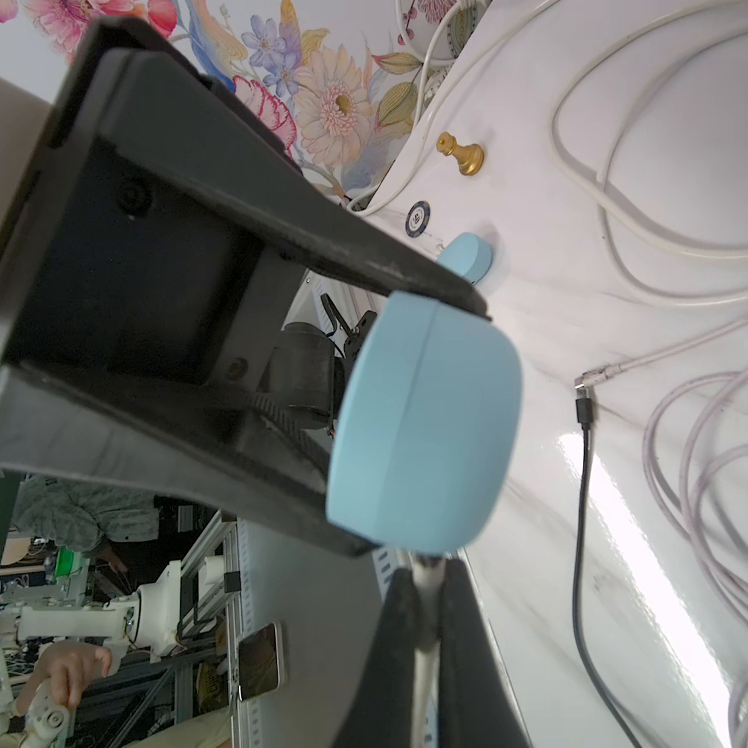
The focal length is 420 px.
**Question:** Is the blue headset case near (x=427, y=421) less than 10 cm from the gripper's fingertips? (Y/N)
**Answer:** Y

